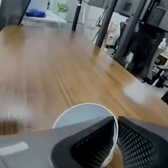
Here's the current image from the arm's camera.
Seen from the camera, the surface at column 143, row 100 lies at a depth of 29 centimeters.
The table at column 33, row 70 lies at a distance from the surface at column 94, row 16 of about 229 centimeters.
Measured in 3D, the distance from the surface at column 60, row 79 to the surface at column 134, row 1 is 59 centimeters.
